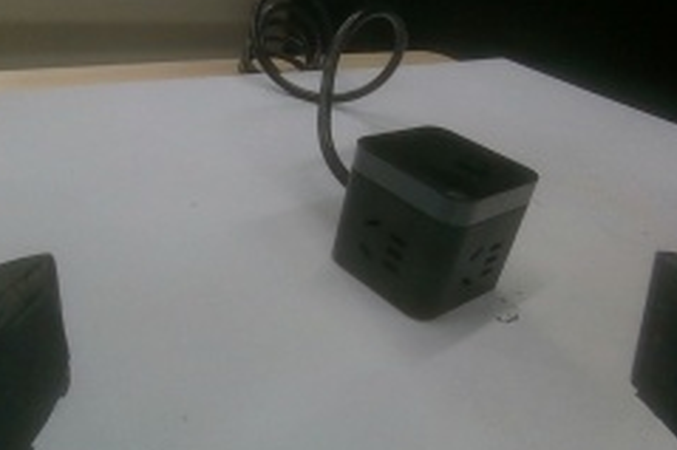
is the socket cube thinner than 9 cm across

yes

